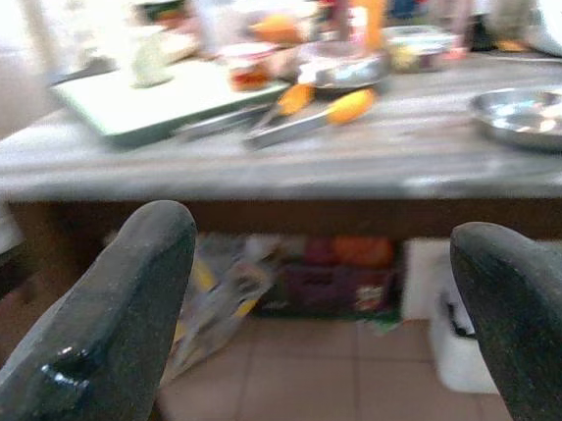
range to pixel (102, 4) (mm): 912
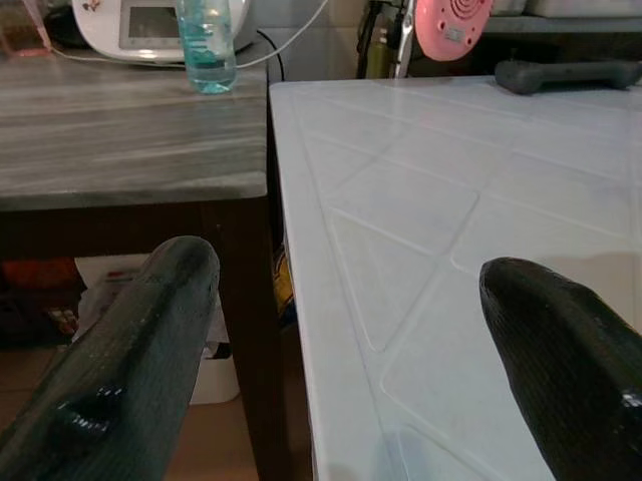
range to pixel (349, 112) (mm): 506
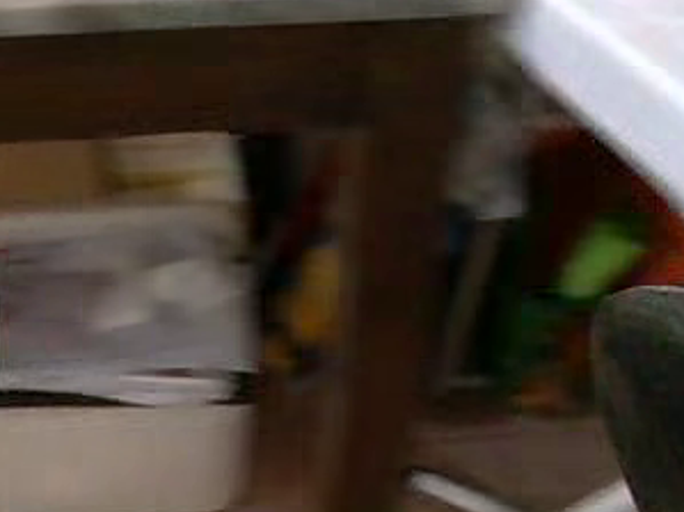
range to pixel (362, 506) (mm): 780
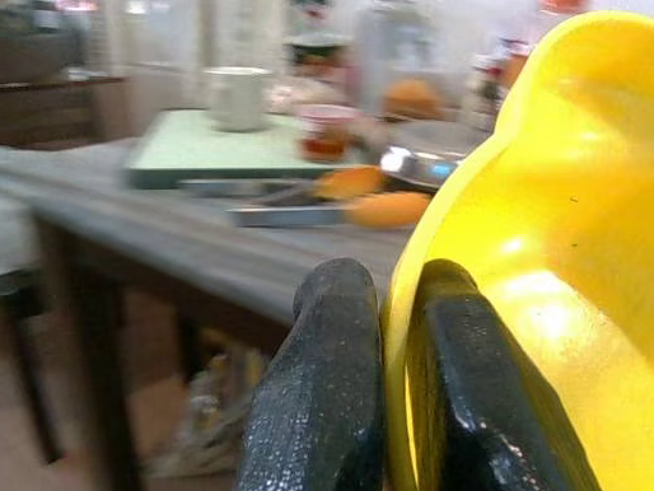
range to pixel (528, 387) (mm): 61
